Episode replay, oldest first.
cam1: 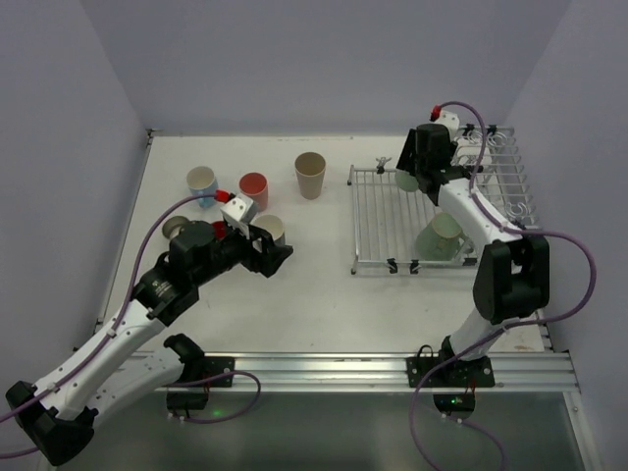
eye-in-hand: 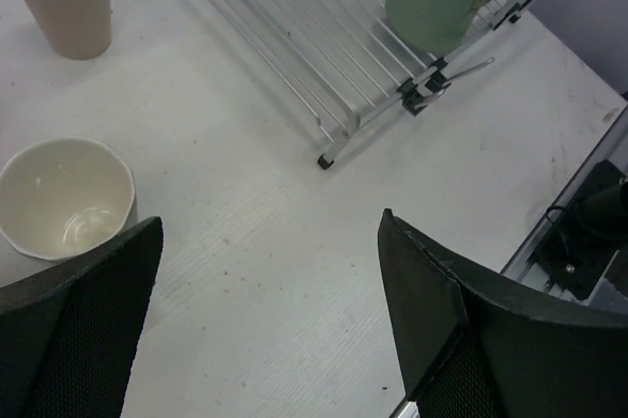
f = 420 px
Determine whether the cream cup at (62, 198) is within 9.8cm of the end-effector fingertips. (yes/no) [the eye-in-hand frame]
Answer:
no
